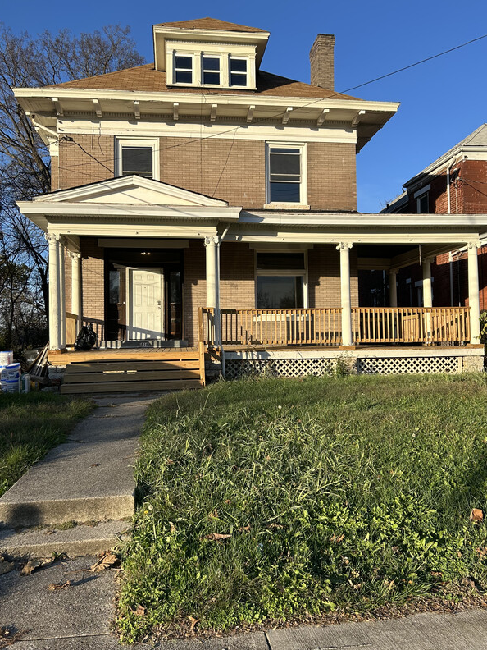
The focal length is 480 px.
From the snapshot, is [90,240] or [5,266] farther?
[5,266]

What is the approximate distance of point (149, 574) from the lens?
283 cm

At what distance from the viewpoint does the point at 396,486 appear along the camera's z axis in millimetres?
3787

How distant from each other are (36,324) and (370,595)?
80.9 ft

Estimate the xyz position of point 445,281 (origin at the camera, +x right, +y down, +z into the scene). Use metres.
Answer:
(7.88, -1.71, 18.55)

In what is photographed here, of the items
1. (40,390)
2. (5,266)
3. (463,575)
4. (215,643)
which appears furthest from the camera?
(5,266)

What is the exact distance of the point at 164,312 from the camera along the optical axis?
13424 millimetres

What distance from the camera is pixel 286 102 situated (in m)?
13.1

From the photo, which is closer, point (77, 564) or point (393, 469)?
point (77, 564)

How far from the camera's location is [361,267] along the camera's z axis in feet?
51.2

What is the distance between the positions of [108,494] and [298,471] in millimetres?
1569

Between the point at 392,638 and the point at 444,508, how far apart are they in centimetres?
132

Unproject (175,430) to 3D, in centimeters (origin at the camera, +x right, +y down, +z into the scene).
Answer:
(-75, 116, 522)

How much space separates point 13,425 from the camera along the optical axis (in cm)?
592

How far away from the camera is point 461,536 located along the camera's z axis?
324cm

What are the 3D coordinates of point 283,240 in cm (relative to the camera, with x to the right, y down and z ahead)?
(99, -212, 1188)

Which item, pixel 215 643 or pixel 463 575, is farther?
pixel 463 575

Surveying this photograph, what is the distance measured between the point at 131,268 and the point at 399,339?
24.5 feet

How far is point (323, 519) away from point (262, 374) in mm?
7622

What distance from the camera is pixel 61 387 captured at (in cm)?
963

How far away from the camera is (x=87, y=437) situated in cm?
585

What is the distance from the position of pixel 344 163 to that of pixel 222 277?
4.92 meters

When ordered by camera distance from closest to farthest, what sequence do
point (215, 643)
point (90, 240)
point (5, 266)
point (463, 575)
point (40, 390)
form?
point (215, 643) < point (463, 575) < point (40, 390) < point (90, 240) < point (5, 266)
